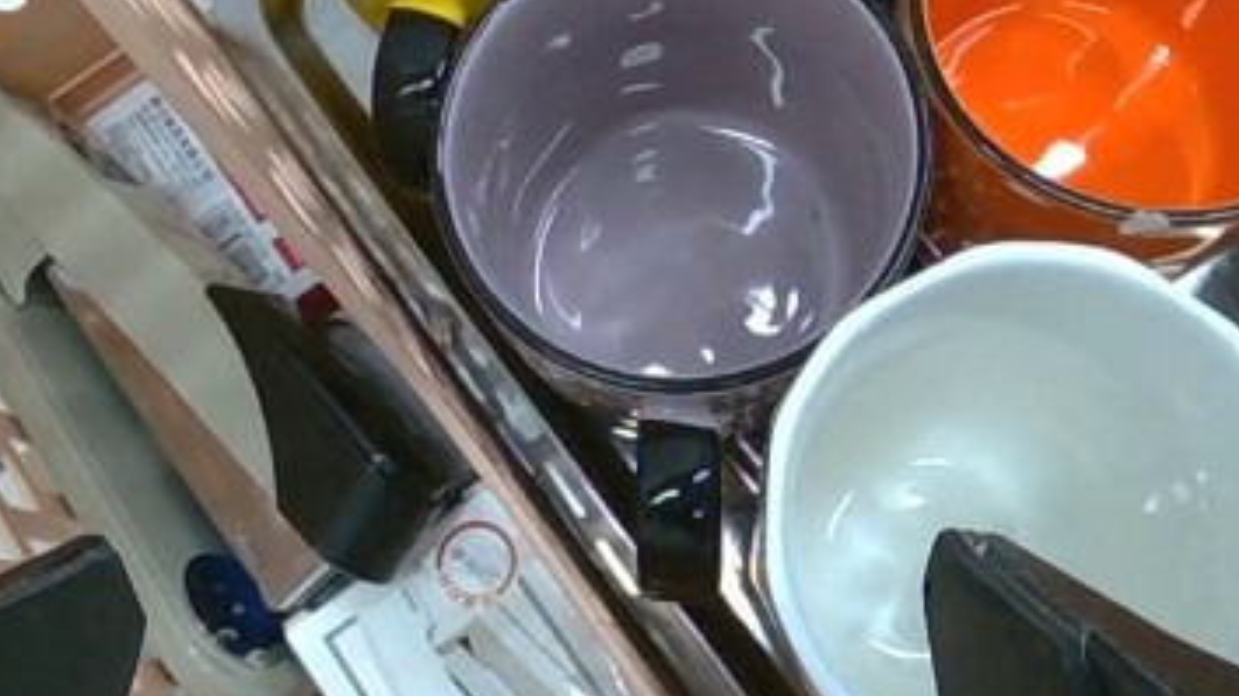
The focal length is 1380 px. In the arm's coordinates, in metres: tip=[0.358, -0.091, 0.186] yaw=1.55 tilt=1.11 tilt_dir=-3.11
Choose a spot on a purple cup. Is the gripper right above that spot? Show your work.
Purple cup: at (687, 134)
Where the gripper would land: (593, 621)
Gap right in the picture ~ 0.017 m
Gap up in the picture ~ 0.116 m
Picture right, in the arm's axes = (cos(yaw), sin(yaw)) = (cos(1.55), sin(1.55)) = (0.021, 1.000)
Picture up, in the arm's axes = (-sin(yaw), cos(yaw)) = (-1.000, 0.021)
Move = gap right * picture right + gap up * picture up = 0.017 * (0.021, 1.000) + 0.116 * (-1.000, 0.021) = (-0.116, 0.019) m
Target = tip + move = (0.358, -0.091) + (-0.116, 0.019) = (0.242, -0.072) m
Distance to move = sqrt((-0.116)**2 + 0.019**2) = 0.118 m
Lined up (within 0.02 m)? 0.118 >= 0.02, so no
